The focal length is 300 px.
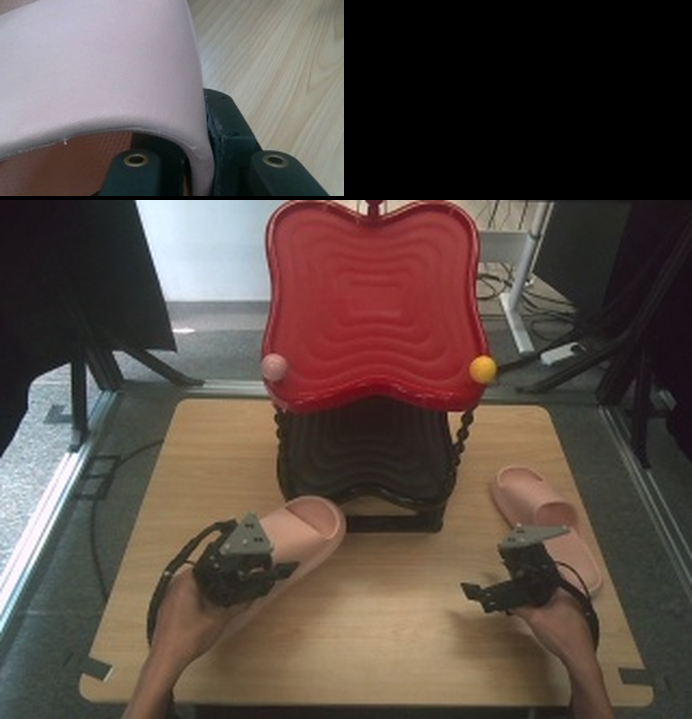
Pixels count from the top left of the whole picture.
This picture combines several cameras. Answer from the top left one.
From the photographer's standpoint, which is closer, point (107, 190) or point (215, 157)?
point (107, 190)

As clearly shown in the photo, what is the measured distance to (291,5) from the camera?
323 mm

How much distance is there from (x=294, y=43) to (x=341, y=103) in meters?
0.07

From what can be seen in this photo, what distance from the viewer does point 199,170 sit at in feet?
0.28

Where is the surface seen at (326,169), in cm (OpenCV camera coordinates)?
(12.0, 5.5, 23.0)

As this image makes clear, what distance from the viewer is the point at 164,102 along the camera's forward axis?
0.279ft

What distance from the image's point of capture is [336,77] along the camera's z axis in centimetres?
27.4

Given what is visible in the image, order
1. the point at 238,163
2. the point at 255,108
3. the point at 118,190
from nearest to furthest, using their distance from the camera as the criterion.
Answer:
the point at 118,190
the point at 238,163
the point at 255,108

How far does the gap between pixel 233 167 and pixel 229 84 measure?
192 mm

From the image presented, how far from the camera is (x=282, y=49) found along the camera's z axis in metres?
0.29

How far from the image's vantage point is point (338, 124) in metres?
0.25

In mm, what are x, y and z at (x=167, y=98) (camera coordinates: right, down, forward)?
(-1, 0, 87)

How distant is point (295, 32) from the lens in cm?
30.2

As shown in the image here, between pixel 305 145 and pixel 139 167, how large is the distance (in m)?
0.20

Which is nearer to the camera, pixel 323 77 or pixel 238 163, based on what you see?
pixel 238 163

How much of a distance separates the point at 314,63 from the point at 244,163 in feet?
0.76

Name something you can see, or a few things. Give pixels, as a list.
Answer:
- soft pink rubber slide sandal [85, 69]

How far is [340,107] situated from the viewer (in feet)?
0.85
